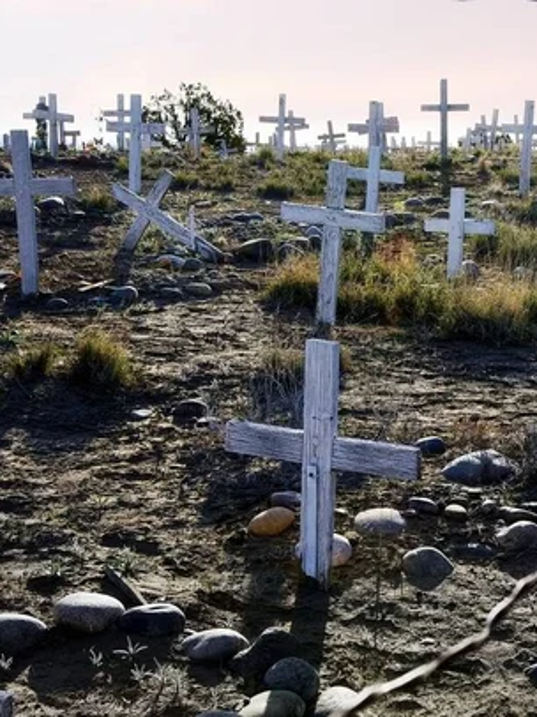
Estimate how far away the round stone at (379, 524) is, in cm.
558.2
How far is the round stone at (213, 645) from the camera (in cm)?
429.3
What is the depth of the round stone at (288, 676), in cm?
402.3
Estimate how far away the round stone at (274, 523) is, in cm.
554.3
